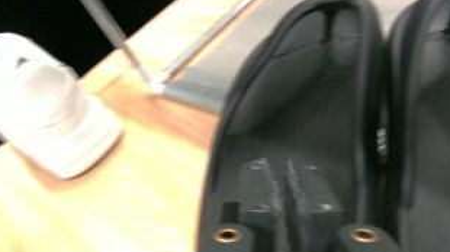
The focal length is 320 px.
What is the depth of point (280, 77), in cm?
24.3
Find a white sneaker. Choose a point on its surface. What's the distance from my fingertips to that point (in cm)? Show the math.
Where the fingertips would meet: pixel (276, 187), depth ≈ 11.2 cm
White sneaker: pixel (35, 109), depth ≈ 25.4 cm
Forward = object depth - fingertip depth = 25.4 - 11.2 = 14.2 cm
Right of the fingertips ≈ -18.4 cm
Down from the fingertips ≈ -5.5 cm
Straight-line distance = √(forward² + right² + down²) = √(14.2² + (-18.4)² + (-5.5)²) = 23.9 cm
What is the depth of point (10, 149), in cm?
38.1
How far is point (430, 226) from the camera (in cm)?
16.3
